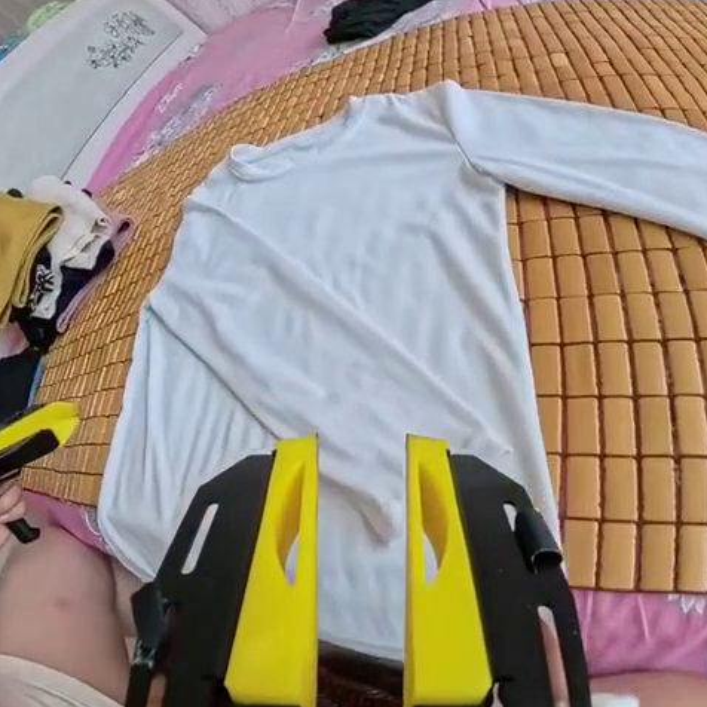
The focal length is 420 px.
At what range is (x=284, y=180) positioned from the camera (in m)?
0.537

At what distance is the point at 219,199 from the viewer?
0.591 metres

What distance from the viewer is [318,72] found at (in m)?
0.711

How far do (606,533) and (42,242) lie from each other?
888 mm

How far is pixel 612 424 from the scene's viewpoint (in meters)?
0.236

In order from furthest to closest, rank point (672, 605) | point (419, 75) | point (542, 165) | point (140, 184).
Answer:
1. point (140, 184)
2. point (419, 75)
3. point (542, 165)
4. point (672, 605)

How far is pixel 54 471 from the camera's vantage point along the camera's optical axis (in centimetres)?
52.4

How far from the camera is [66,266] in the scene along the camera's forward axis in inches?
25.89

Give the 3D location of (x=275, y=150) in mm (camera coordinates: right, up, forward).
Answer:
(-111, 301, 583)

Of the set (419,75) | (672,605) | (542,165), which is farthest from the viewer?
(419,75)

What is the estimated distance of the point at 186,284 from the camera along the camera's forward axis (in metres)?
0.511

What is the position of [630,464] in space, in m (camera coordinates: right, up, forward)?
(0.172, -0.061, 0.219)

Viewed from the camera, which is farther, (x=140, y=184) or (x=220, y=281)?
(x=140, y=184)

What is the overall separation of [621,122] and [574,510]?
377mm

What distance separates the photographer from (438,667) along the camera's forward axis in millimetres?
53

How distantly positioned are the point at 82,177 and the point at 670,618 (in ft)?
5.137

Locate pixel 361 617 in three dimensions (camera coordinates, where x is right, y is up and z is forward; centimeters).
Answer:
(0.6, -18.0, 24.9)

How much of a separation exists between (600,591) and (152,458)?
0.423 meters

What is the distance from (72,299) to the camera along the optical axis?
698mm

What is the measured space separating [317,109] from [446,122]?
0.884ft

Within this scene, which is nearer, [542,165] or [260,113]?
[542,165]

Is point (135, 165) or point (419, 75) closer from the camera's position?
point (419, 75)

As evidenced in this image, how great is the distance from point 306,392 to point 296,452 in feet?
0.807
